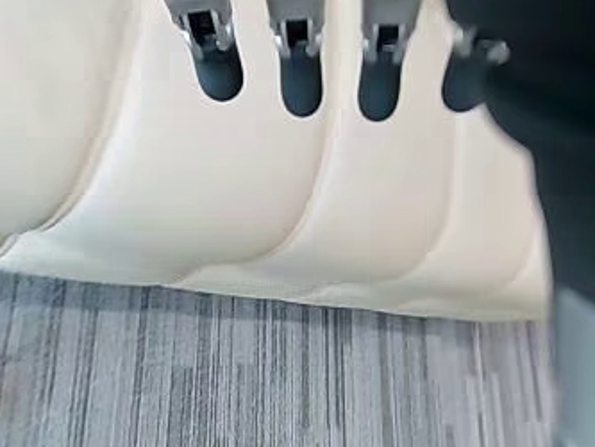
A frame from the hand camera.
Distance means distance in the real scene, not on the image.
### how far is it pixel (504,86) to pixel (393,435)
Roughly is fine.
Roughly 1018 mm

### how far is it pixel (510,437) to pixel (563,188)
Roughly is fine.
Roughly 1340 mm

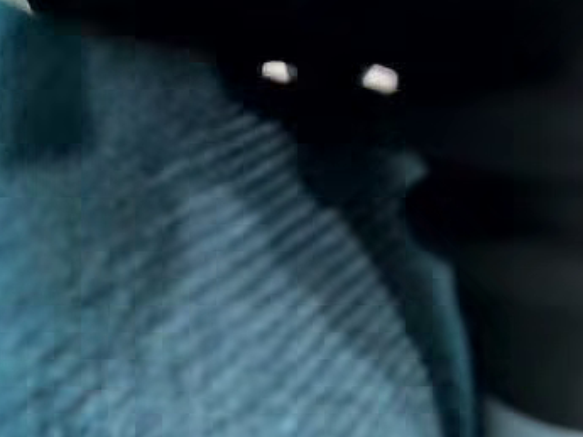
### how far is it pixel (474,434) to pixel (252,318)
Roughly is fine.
Roughly 40 mm

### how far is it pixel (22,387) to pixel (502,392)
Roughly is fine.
Roughly 64 mm

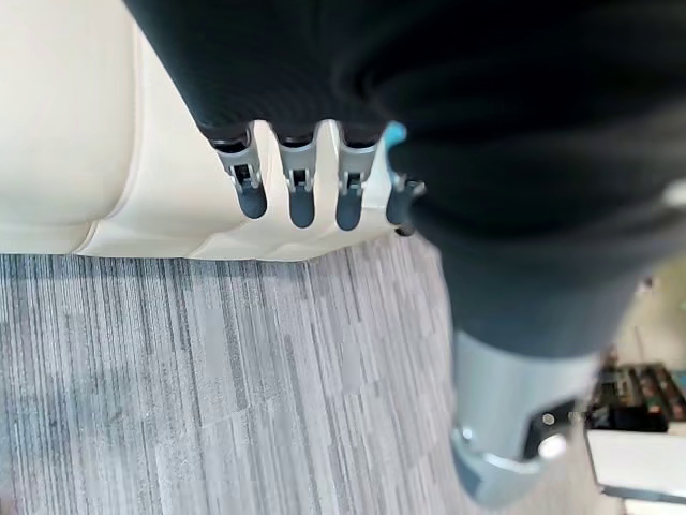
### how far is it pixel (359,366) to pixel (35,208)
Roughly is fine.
Roughly 972 mm

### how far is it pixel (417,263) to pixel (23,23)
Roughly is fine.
Roughly 1548 mm

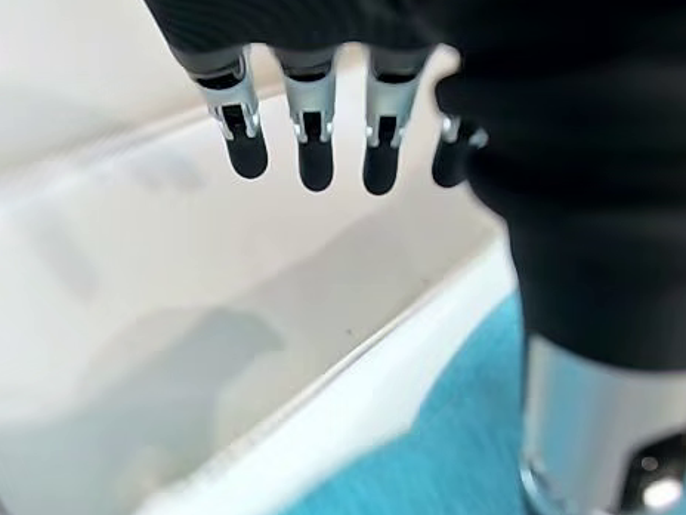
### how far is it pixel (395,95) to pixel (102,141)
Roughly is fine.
Roughly 155 mm

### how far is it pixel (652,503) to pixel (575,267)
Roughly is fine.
Roughly 51 mm

